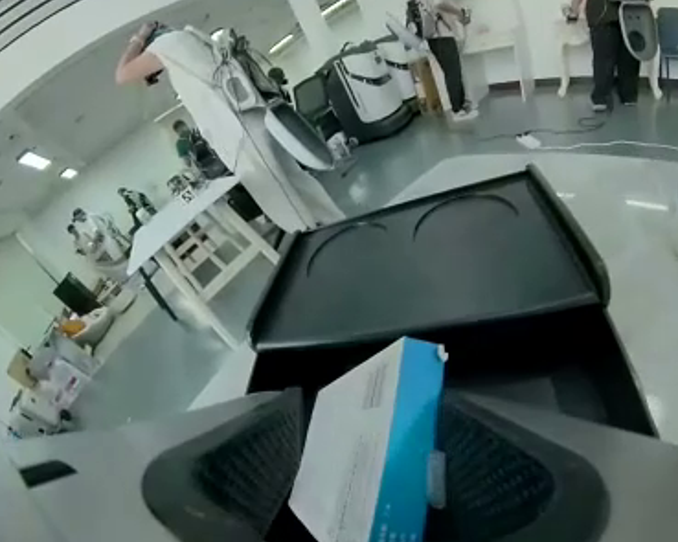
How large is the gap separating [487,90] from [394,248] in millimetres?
3984

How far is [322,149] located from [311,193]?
387 mm

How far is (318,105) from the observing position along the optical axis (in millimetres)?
2596

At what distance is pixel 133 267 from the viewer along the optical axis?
39.37 inches

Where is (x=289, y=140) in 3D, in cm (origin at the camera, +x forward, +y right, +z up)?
(122.2, -24.0, 60.8)

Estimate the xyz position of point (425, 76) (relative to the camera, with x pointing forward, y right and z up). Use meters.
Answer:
(2.805, 1.005, 2.353)

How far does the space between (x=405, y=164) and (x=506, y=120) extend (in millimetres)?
1101

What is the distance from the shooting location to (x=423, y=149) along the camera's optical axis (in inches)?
95.31

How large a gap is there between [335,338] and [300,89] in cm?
305.8

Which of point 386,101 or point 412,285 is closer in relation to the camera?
point 412,285

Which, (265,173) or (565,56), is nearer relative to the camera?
(265,173)

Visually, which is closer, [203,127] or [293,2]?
[203,127]

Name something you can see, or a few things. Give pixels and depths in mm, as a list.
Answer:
- black open box [432, 269]: 184 mm

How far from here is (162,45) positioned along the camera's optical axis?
894 millimetres

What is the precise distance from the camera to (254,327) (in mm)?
227

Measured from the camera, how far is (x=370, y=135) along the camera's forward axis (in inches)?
121.16

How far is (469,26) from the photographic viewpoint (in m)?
2.319

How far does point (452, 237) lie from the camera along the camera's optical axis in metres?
0.194
